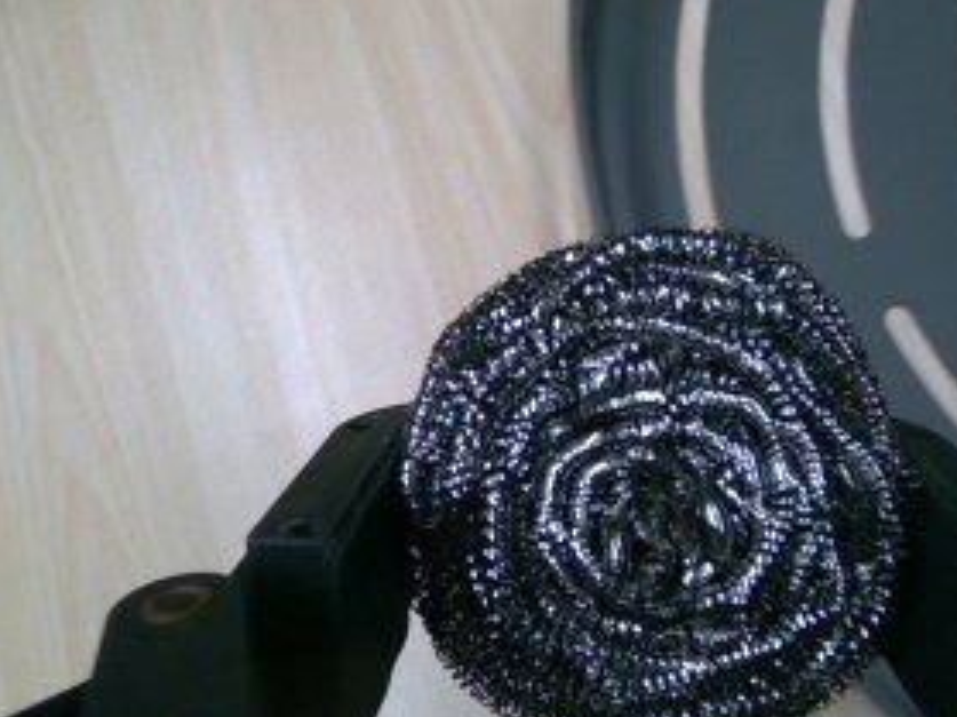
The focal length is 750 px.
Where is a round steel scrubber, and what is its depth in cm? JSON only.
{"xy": [660, 478], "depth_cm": 6.3}
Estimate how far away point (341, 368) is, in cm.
21.5
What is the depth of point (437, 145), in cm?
21.8
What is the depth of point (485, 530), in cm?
6.6
